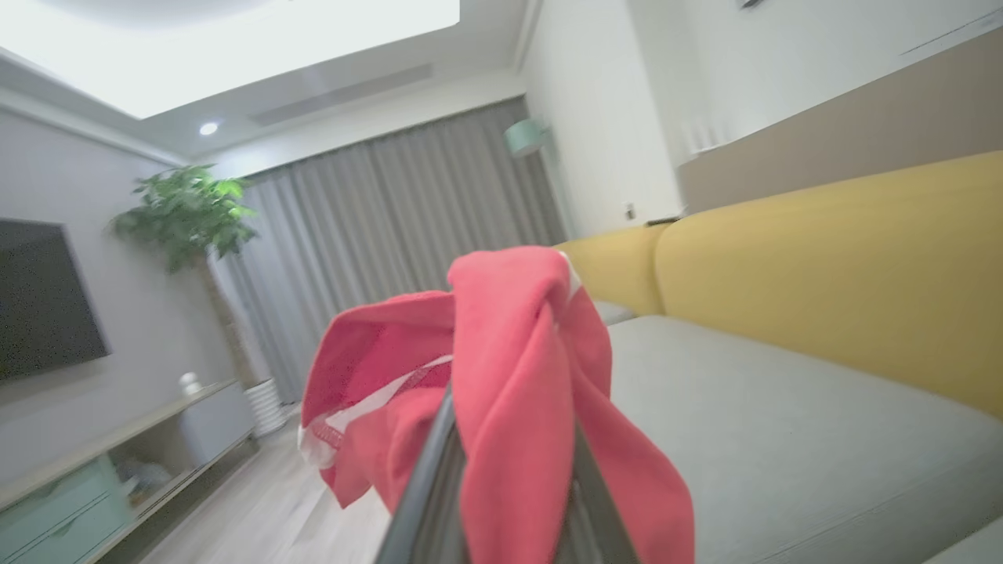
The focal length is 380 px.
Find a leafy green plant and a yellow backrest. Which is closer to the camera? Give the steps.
Leafy green plant: at (186, 220), depth ≈ 245.3 cm
Yellow backrest: at (844, 271), depth ≈ 74.8 cm
Depths: 74.8 < 245.3
Closer to the camera: yellow backrest
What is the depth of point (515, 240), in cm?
352.6
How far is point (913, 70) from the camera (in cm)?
77.5
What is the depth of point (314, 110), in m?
3.160
